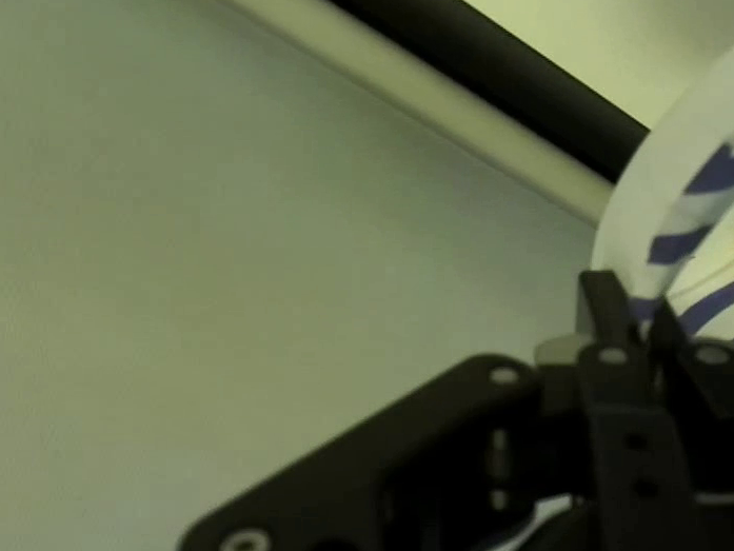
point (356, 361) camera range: 381 mm
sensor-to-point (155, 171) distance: 377 mm
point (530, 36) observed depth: 390 mm
